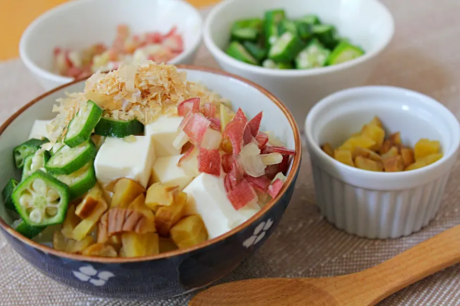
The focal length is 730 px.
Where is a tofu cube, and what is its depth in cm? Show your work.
Position in the image: (215, 205)
Edge pixels: (188, 185), (241, 223)
Size in the image = √((241 - 188)² + (223 - 185)²) = 65 px
Real size ≈ 2.6 cm
Depth = focal length · real size / size in the image = 730 · 2.6 / 65 = 29.2 cm
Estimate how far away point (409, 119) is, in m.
0.36
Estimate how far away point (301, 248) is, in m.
0.34
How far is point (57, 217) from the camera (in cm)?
28.8
